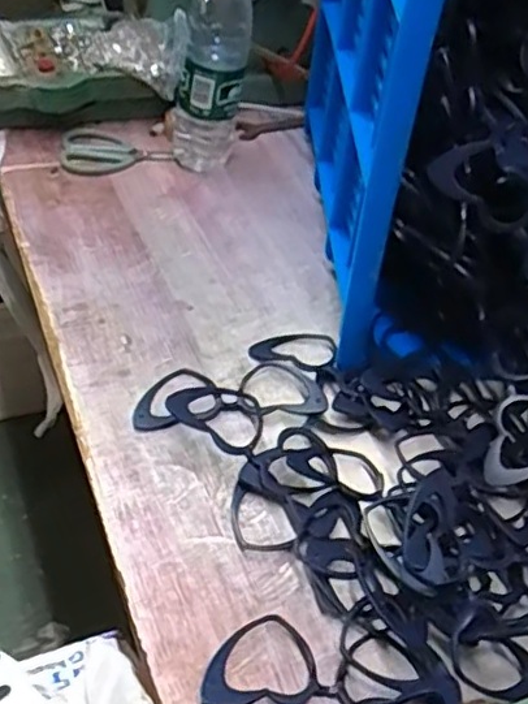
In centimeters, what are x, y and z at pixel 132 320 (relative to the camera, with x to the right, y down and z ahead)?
(-11.7, -2.7, 66.2)

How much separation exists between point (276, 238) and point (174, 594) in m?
0.410

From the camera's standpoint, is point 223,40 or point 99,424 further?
point 223,40

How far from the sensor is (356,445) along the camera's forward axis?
59.0cm

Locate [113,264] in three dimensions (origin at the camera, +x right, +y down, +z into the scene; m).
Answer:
(-0.143, -0.082, 0.715)

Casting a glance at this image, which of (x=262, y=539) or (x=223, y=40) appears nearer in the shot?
(x=262, y=539)

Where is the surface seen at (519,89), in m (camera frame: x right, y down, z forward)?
(0.177, -0.181, 0.531)

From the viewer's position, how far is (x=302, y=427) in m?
0.579

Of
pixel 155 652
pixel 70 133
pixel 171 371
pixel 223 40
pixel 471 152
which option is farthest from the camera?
pixel 70 133

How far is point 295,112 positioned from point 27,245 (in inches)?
16.48

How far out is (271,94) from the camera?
0.954m

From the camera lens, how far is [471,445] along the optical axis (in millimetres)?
549

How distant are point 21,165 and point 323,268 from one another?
350 mm

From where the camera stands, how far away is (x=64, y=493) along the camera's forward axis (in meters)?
1.559

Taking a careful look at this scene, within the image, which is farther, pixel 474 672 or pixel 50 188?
pixel 50 188

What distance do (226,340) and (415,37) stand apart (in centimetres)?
29.7

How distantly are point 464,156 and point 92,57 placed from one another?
1.691ft

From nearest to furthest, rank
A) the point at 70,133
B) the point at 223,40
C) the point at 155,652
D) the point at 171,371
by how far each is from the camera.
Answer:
the point at 155,652, the point at 171,371, the point at 223,40, the point at 70,133

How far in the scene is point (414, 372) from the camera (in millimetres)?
629

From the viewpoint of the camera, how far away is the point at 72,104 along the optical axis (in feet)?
2.743

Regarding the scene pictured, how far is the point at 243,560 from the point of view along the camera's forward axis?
1.645 ft

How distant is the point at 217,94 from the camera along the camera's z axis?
776 mm

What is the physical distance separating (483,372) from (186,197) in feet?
1.201
